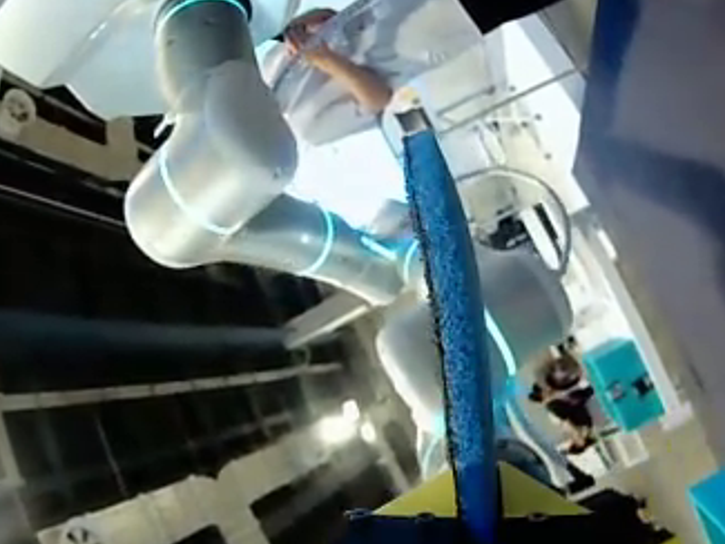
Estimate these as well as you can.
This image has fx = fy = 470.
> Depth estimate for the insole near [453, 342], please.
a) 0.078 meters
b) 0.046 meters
a)
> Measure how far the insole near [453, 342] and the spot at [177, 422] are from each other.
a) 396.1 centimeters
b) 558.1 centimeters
b)
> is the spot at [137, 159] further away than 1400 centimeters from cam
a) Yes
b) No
b)
